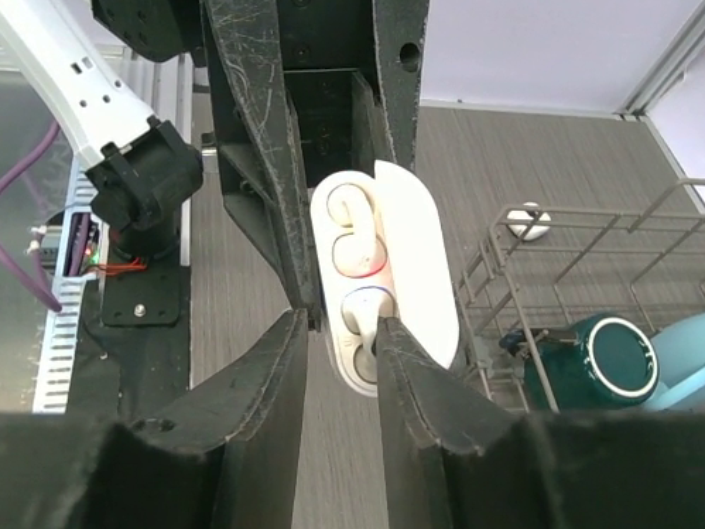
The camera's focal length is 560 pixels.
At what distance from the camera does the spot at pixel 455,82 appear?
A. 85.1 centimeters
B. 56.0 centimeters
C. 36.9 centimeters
A
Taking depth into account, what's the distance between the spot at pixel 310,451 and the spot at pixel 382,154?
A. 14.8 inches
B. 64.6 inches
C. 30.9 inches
A
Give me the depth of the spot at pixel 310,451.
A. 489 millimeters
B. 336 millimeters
A
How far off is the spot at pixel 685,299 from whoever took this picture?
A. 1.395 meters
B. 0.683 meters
B
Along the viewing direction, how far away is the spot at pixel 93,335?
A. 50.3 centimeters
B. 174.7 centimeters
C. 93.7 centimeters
A
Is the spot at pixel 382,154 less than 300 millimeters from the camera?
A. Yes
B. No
A
